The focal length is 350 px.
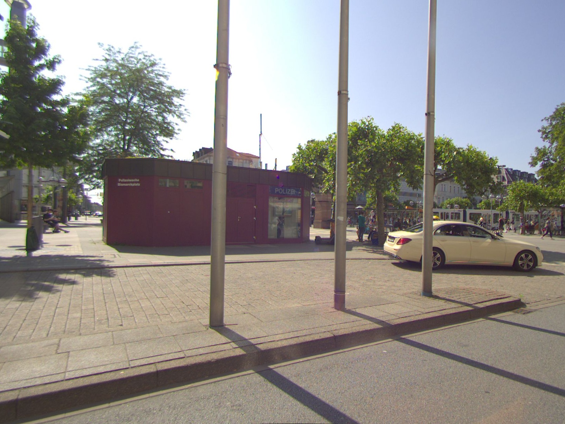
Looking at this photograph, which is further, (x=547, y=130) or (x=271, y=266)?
(x=547, y=130)

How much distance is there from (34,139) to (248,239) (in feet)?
27.9

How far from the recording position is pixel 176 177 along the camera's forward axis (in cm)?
1408

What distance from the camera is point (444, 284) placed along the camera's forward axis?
6.96 m

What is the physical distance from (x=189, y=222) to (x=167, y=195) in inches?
52.3

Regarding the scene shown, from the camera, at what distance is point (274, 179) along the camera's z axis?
16393mm

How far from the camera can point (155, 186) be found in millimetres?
13673

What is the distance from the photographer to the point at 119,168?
13.9 meters

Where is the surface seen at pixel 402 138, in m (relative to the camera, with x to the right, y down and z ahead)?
(5.43, -3.20, 15.53)

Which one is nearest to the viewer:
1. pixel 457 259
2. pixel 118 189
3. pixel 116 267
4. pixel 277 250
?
pixel 116 267

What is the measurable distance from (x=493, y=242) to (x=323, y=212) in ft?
69.7

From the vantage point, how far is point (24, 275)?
24.0ft

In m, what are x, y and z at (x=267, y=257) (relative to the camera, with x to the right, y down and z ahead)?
(-0.46, 1.38, 11.00)

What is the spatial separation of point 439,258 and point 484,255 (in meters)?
1.43

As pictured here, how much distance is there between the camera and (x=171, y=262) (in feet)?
31.1

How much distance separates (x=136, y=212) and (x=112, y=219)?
3.56 ft

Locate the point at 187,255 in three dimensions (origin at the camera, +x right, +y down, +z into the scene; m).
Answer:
(-2.88, 1.26, 10.67)

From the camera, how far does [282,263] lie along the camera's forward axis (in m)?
9.98

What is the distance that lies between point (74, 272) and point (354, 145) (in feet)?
44.5

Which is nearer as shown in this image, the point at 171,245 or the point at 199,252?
the point at 199,252

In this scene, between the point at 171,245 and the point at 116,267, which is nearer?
the point at 116,267

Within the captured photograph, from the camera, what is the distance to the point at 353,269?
9.39 m

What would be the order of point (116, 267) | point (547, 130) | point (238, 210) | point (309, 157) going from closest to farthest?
1. point (116, 267)
2. point (238, 210)
3. point (309, 157)
4. point (547, 130)
